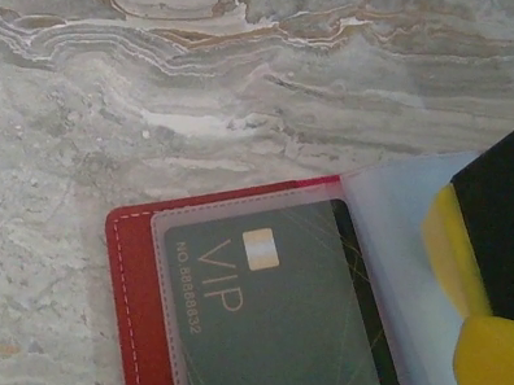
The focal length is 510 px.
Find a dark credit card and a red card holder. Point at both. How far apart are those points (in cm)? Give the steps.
Dark credit card: pixel (291, 377), depth ≈ 13.1 cm
Red card holder: pixel (139, 306), depth ≈ 14.1 cm
Difference across the image ≈ 4.3 cm
Depth difference = 14.1 - 13.1 = 1.0 cm
Total distance = √(difference across the image² + depth difference²) = √(4.3² + 1.0²) = 4.4 cm
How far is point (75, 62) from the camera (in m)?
0.173
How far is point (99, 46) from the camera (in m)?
0.175
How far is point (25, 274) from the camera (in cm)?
14.7
